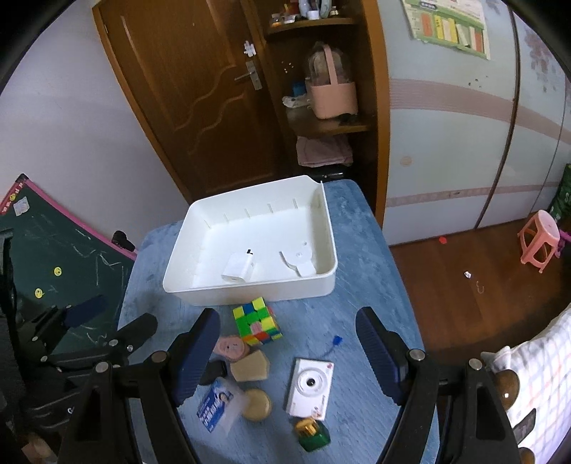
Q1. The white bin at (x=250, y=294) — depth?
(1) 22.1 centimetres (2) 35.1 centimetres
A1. (2)

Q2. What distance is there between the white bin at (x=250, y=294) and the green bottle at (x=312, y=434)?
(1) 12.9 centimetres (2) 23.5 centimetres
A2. (2)

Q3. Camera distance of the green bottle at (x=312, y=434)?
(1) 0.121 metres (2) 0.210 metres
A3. (2)

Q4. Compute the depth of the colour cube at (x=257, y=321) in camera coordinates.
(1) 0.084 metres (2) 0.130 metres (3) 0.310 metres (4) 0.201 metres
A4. (3)

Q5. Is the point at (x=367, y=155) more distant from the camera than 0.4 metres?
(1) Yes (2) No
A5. (1)

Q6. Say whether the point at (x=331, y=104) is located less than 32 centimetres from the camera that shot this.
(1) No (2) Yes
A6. (1)

